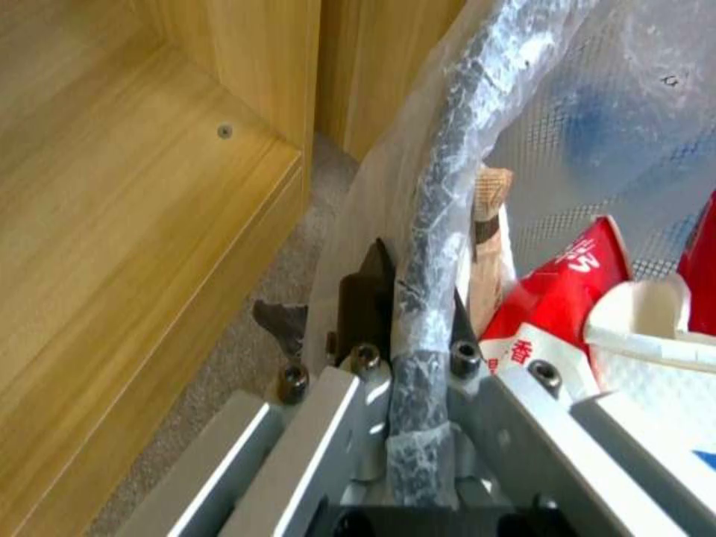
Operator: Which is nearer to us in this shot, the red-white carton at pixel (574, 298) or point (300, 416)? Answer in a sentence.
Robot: Comparing the red-white carton at pixel (574, 298) and point (300, 416), the smaller distance from the camera belongs to point (300, 416).
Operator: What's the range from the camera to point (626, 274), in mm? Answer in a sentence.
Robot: Point (626, 274) has a depth from the camera of 186 mm.
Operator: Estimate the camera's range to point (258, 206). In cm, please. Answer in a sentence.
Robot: The camera sees point (258, 206) at a depth of 33 cm.
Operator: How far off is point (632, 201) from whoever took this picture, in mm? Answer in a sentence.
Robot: Seen from the camera, point (632, 201) lies at a depth of 193 mm.
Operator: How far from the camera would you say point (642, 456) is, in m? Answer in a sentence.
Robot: Along the camera's viewing axis, point (642, 456) is 0.07 m out.
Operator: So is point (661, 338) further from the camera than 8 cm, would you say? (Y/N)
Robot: Y
